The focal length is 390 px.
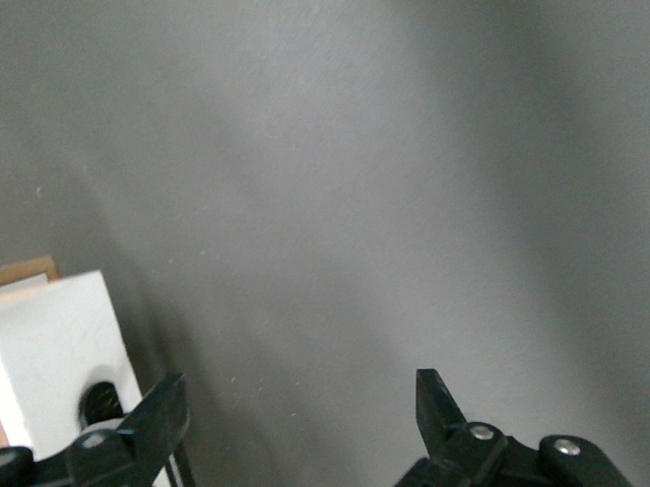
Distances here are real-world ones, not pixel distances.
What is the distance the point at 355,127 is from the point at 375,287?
0.14 metres

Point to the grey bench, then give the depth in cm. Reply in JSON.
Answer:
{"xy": [385, 184], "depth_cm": 33.3}

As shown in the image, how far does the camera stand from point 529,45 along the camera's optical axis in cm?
31.3

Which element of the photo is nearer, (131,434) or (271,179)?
(131,434)

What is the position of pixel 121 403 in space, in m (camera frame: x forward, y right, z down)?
(0.241, -0.128, 0.096)

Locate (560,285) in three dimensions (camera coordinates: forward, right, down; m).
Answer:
(0.346, 0.205, 0.033)

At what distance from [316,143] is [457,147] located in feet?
0.39

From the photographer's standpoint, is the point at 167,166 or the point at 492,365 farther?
the point at 492,365

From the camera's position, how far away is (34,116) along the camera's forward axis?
327mm

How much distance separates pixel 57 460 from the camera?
105 mm

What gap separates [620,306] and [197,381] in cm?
38.9

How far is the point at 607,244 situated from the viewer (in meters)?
0.34

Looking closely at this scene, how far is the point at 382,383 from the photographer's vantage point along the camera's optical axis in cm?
36.3

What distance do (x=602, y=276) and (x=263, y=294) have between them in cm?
30.0

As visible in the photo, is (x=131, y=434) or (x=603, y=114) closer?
(x=131, y=434)

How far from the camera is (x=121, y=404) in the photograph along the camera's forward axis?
0.789 feet

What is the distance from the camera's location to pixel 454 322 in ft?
1.16

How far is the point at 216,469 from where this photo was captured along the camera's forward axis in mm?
379
